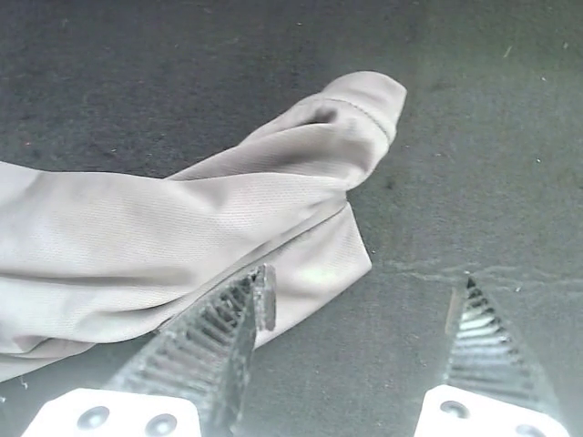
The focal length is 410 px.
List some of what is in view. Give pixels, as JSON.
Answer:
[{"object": "grey shirt", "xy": [301, 182]}]

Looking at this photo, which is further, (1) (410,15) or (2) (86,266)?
(1) (410,15)

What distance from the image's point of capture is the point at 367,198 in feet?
0.85

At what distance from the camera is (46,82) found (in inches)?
9.79

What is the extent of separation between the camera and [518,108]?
261 mm

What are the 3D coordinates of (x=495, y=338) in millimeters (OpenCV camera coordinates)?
(49, 29, 98)

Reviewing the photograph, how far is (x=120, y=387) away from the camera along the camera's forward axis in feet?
0.28

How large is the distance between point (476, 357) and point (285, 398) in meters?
0.19

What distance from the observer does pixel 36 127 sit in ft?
0.82

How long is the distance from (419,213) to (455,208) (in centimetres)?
2.3

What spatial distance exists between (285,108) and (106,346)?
7.20 inches

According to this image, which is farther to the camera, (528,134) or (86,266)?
(528,134)

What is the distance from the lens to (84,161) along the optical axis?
0.25m

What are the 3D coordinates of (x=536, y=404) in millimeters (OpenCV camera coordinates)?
(49, 38, 81)

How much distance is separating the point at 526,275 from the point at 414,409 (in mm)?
111

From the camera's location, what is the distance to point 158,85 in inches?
9.87

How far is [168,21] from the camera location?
24.9cm
